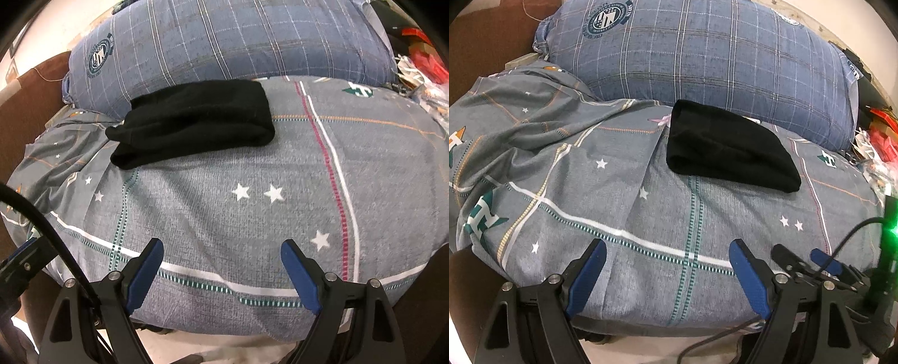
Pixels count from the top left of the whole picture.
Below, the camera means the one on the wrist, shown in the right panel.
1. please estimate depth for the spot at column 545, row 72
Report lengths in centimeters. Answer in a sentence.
The distance between the lens and the spot at column 545, row 72 is 35.2 centimeters.
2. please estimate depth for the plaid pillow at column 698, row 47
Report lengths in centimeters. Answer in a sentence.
The distance between the lens and the plaid pillow at column 698, row 47 is 41.9 centimeters.
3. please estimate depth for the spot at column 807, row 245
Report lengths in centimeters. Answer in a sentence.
The distance between the lens and the spot at column 807, row 245 is 20.6 centimeters.
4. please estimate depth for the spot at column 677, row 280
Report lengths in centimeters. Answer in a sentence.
The distance between the lens and the spot at column 677, row 280 is 17.1 centimeters.
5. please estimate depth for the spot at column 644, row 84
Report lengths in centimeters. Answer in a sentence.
The distance between the lens and the spot at column 644, row 84 is 47.0 centimeters.
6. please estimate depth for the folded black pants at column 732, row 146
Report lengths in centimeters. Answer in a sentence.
The distance between the lens and the folded black pants at column 732, row 146 is 23.0 centimeters.
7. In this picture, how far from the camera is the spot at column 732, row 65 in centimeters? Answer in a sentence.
The spot at column 732, row 65 is at a depth of 43.9 centimeters.
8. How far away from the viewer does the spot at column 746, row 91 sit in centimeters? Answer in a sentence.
Measured from the camera, the spot at column 746, row 91 is 47.2 centimeters away.
